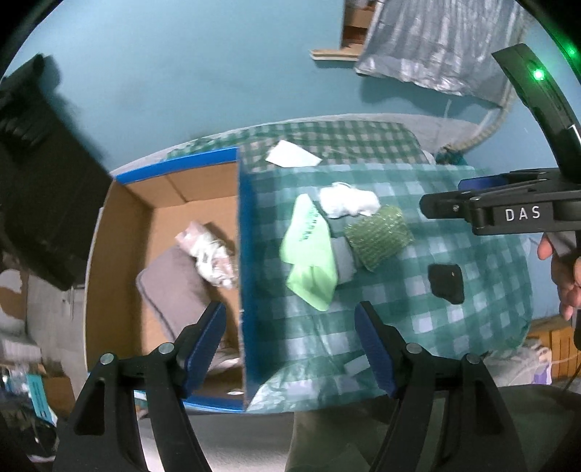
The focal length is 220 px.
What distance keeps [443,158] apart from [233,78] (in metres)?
1.251

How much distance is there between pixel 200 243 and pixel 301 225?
0.489 feet

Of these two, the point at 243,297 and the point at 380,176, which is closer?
the point at 243,297

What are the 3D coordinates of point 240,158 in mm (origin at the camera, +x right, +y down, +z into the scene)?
(-61, -110, 268)

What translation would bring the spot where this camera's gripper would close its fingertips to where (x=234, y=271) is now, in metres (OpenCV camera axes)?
(-0.068, -0.001, 0.145)

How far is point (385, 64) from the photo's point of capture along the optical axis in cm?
53.1

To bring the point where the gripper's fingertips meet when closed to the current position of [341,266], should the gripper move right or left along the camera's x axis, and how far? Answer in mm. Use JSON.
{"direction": "right", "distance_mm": 68}

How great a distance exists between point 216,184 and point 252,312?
0.199 metres

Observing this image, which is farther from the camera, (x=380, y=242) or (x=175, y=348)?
(x=380, y=242)

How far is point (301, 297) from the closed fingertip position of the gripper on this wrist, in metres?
0.175

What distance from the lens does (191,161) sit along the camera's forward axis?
269mm

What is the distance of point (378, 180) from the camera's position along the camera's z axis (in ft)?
1.209

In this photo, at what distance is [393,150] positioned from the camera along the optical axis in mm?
814

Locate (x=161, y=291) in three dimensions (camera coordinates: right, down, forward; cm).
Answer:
(-18.4, 6.9, 28.3)

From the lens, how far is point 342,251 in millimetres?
286

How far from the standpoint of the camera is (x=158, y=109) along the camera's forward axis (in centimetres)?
62.3

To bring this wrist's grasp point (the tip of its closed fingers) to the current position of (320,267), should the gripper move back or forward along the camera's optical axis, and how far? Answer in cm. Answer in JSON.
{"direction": "forward", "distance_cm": 14.7}

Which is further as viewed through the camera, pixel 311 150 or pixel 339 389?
pixel 311 150

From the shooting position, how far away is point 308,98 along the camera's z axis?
73.1 centimetres

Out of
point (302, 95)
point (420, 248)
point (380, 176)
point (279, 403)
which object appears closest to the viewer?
point (279, 403)

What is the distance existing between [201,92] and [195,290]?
0.717 metres

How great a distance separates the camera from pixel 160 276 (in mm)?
293

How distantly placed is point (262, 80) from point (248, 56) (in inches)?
4.46

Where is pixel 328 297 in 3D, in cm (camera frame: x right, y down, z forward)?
(5.1, 6.8, 27.9)

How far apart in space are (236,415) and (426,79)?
156.1cm

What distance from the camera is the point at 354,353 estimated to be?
0.884ft

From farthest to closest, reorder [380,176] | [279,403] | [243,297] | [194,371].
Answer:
[380,176]
[279,403]
[243,297]
[194,371]
